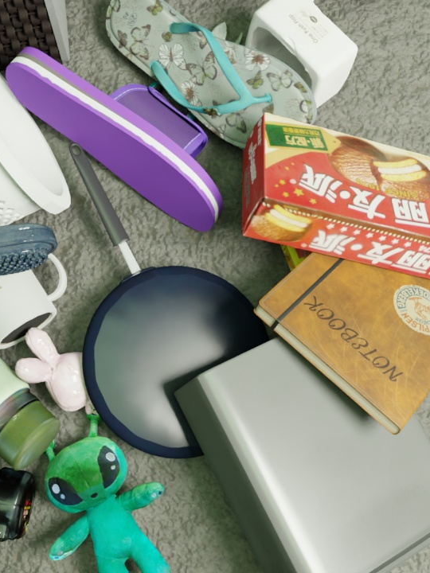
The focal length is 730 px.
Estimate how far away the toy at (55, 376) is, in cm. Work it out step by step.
Edge pixels: (15, 364), (95, 412)
Actual size: about 9.7 cm
Size in the image = sqrt((95 - 15)^2 + (412 - 364)^2) = 93 px
Depth = focal length * actual size / size in the image = 730 * 9.7 / 93 = 76.1 cm
